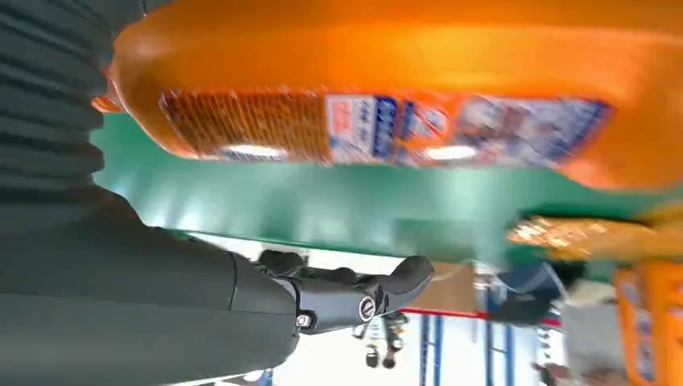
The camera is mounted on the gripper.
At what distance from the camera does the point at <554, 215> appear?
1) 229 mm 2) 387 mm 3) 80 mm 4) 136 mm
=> 2)
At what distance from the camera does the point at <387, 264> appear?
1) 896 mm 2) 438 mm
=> 1)
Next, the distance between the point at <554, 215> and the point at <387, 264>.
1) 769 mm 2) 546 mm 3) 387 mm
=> 2)
